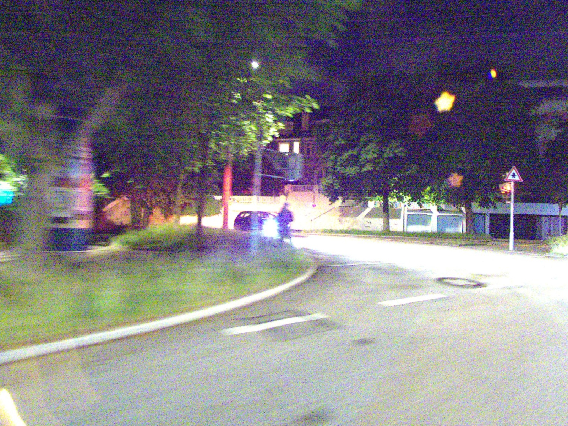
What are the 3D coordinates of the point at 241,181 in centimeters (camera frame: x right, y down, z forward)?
(-518, -364, 4257)

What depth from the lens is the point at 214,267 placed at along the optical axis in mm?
6885

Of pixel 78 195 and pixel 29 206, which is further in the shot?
pixel 78 195

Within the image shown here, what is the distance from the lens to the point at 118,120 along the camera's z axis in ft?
22.7

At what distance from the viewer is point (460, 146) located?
24.1 metres

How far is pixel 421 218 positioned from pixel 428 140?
11.3 meters

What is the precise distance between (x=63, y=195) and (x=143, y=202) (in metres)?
34.2

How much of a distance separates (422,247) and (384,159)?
888 cm

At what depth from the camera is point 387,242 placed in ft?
59.0

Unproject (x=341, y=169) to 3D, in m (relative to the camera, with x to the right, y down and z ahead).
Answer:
(4.33, -3.16, 26.21)

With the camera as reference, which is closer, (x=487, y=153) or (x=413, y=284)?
(x=413, y=284)

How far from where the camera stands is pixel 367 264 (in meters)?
10.3

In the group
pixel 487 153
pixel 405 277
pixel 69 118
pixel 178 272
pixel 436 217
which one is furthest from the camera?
pixel 436 217

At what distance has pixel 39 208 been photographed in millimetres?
5822

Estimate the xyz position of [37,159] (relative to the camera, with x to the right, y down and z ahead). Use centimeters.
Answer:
(-393, -82, 560)

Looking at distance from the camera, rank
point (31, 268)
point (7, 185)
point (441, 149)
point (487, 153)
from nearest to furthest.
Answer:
point (31, 268)
point (7, 185)
point (487, 153)
point (441, 149)

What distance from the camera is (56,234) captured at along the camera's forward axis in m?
9.53

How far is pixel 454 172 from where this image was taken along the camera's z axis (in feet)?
77.6

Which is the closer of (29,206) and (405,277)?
(29,206)

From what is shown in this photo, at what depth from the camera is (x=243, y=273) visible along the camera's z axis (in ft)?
24.1

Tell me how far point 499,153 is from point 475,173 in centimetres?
187

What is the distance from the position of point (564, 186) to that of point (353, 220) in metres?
18.1

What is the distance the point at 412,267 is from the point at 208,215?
107 ft
